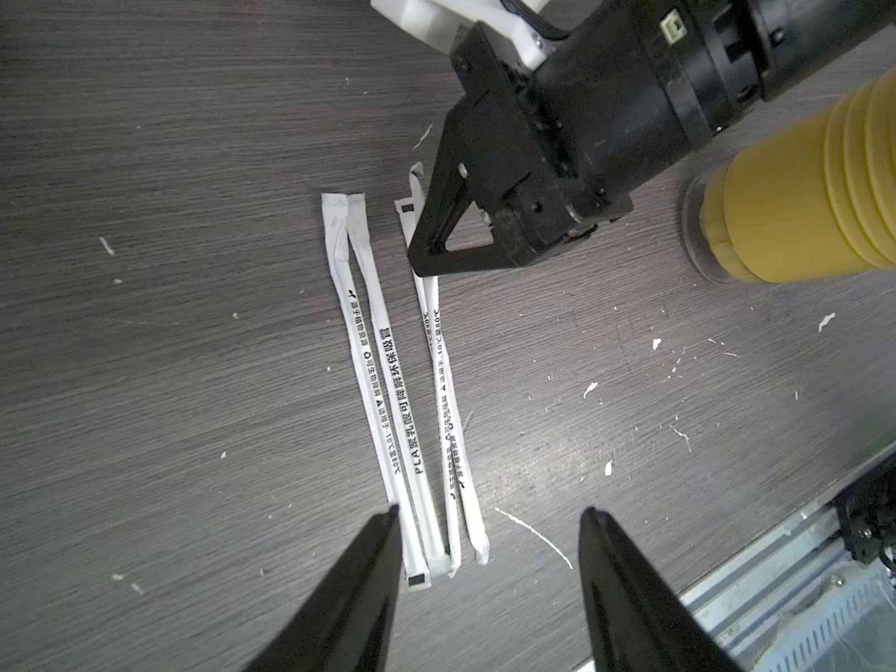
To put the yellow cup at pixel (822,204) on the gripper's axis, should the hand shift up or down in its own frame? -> up
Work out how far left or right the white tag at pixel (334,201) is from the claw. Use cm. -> 8.9 cm left
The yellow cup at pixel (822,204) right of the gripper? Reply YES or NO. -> YES
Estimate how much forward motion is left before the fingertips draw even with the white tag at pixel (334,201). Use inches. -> 6.6 in
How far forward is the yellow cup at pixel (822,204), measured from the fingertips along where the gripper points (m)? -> 0.182 m
